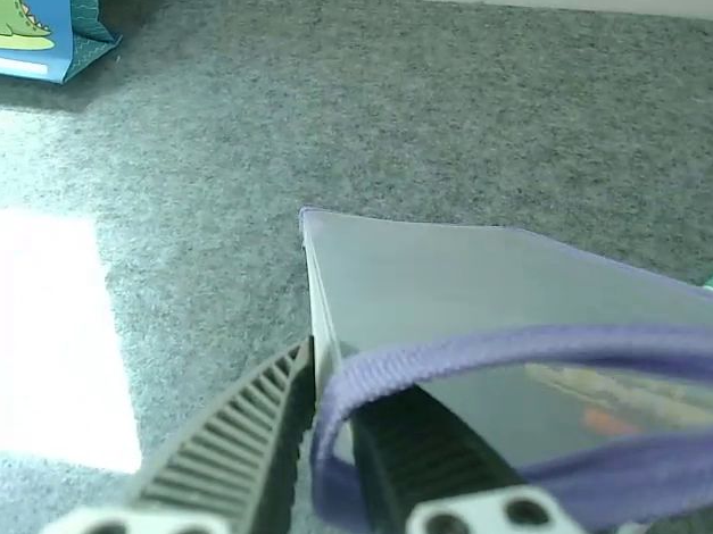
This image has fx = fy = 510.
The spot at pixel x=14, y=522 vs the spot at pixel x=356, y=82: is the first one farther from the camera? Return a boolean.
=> false
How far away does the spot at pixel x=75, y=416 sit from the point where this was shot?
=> roughly 10.0 inches
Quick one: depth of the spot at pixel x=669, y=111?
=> roughly 14.3 inches
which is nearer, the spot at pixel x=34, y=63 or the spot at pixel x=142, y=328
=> the spot at pixel x=142, y=328
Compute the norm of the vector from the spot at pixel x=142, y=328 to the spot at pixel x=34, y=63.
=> roughly 9.1 inches
